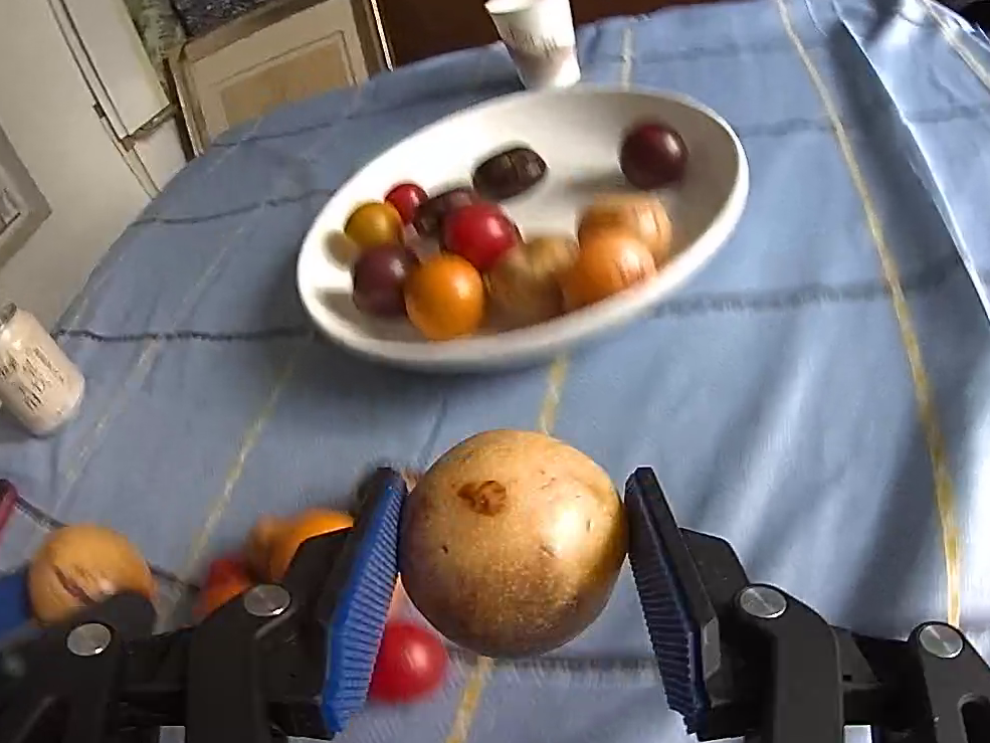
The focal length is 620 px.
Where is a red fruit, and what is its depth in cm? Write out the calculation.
Location: (482, 234)
Edge pixels: (454, 210), (499, 257)
Apparent size = sqrt((499 - 454)**2 + (257 - 210)**2) = 65 px
Real size ~ 3.2 cm
Distance = focal length * real size / apparent size = 620 * 3.2 / 65 = 30.5 cm
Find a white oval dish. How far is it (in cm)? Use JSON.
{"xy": [577, 130], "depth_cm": 40.8}
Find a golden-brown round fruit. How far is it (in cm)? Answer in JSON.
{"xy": [511, 552], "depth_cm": 10.1}
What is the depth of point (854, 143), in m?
0.337
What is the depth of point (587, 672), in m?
0.176
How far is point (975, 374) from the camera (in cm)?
19.3
